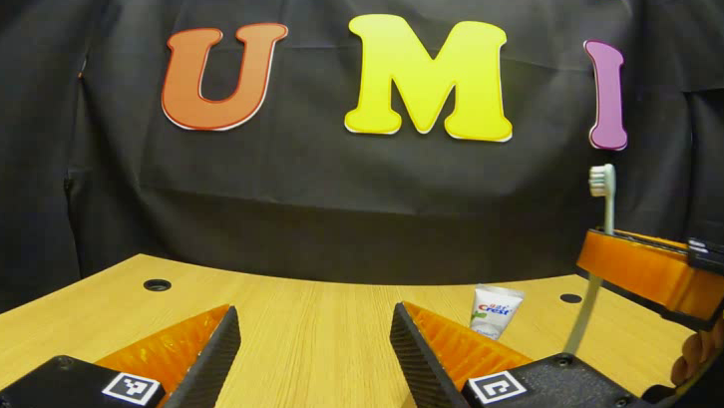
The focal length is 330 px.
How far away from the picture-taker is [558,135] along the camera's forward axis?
57.8 centimetres

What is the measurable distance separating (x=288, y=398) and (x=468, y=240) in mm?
466

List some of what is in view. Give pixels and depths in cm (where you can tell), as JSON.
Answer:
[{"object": "toothpaste", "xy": [494, 310]}, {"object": "desk", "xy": [304, 372], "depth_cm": 30.8}]

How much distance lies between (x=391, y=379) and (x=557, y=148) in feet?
1.921

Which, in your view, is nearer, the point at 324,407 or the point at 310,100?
the point at 324,407

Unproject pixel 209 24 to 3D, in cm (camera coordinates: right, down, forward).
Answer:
(-33.8, -46.6, 56.0)

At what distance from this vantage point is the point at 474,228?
60.3cm

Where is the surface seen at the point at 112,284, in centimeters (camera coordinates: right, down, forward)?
(-39.9, 16.4, 38.9)

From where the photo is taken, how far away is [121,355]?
0.252 feet

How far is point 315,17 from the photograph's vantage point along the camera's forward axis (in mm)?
574

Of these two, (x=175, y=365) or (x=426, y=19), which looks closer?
(x=175, y=365)

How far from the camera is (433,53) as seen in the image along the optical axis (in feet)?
1.869

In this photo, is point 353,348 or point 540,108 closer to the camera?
point 353,348

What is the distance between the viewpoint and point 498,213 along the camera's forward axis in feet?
1.968

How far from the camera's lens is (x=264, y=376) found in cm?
28.8

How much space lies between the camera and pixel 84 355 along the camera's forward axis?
211 mm

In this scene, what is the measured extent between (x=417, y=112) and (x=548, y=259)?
0.475 m

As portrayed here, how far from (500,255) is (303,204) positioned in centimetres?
42.0
